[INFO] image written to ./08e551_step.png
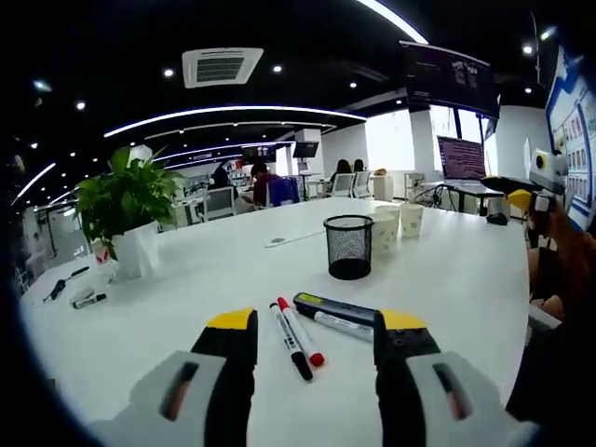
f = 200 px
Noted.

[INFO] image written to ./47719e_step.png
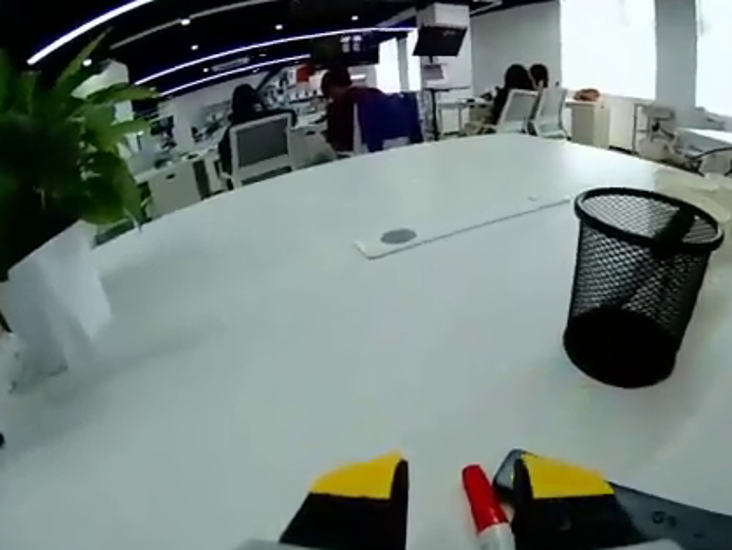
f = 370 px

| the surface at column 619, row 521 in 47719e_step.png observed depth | 5 cm. |
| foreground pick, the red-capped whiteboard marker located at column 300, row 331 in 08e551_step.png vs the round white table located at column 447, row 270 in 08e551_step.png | The red-capped whiteboard marker. |
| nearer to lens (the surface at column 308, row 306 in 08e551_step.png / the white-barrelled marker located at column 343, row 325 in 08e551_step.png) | The white-barrelled marker located at column 343, row 325 in 08e551_step.png. |
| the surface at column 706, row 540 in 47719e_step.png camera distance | 7 cm. |
